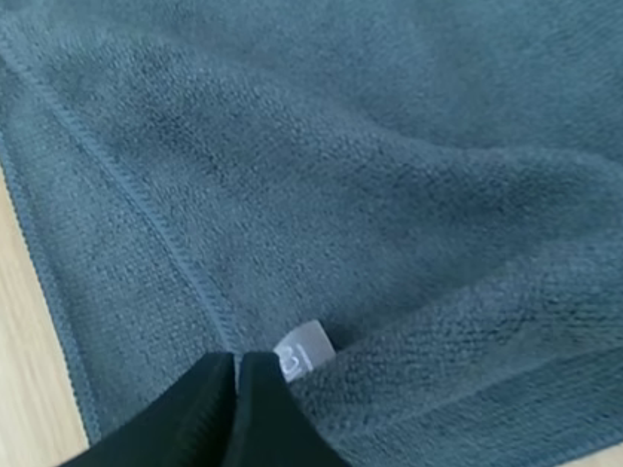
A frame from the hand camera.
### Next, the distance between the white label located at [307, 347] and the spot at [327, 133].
Roughly 6.9 centimeters

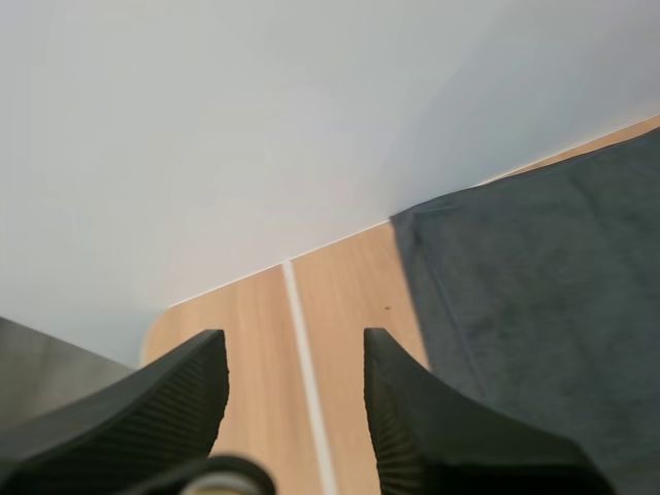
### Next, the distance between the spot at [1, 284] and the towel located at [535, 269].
Roughly 57.4 centimeters

